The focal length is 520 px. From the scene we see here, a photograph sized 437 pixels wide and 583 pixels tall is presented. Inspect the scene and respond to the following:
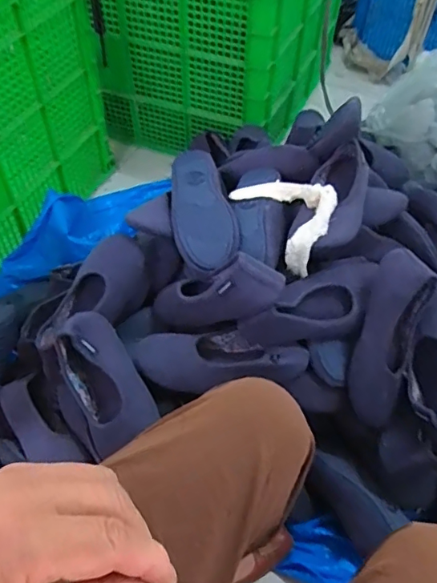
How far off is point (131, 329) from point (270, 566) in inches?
17.14

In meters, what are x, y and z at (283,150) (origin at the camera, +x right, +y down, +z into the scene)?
(0.114, -0.248, 0.936)

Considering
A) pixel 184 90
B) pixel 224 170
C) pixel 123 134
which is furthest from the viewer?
pixel 123 134

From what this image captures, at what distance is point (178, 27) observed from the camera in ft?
3.963

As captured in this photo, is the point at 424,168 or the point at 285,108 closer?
the point at 424,168

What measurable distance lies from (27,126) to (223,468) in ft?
3.072

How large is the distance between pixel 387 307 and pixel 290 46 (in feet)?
2.604

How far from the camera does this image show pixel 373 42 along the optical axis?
1.846 m

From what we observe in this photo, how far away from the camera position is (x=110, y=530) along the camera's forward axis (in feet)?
0.697

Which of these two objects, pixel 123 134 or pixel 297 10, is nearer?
pixel 297 10

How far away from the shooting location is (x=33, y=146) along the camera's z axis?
3.658ft

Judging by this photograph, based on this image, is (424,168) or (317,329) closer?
(317,329)

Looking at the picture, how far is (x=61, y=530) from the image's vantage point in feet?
0.659

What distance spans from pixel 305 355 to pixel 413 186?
1.627 ft

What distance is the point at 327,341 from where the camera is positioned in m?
0.800

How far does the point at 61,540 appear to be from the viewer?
0.197 metres

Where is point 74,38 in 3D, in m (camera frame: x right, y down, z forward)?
(-0.310, -0.543, 1.118)

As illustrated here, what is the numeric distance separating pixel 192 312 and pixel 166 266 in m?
0.194

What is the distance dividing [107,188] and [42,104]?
30.1 cm

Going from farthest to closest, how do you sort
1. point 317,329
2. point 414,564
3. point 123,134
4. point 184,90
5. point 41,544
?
point 123,134 > point 184,90 > point 317,329 > point 414,564 > point 41,544

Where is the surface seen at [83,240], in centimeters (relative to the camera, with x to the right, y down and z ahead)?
(-30.8, -11.6, 116.8)

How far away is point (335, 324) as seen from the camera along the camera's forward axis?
780mm

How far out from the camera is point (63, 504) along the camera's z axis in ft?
0.698
